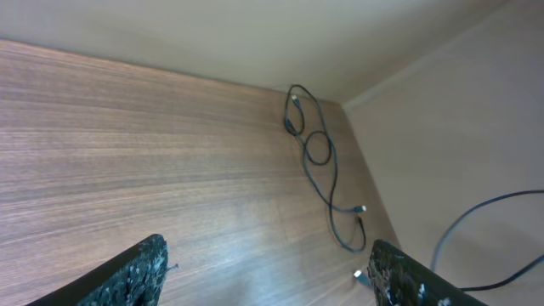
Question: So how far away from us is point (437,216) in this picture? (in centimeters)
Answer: 79.8 cm

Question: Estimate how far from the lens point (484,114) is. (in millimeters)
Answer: 715 mm

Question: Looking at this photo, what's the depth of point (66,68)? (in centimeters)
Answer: 41.7 cm

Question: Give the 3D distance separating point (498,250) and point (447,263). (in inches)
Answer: 5.2 in

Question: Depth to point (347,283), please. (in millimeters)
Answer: 637 mm

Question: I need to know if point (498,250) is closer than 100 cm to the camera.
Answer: yes

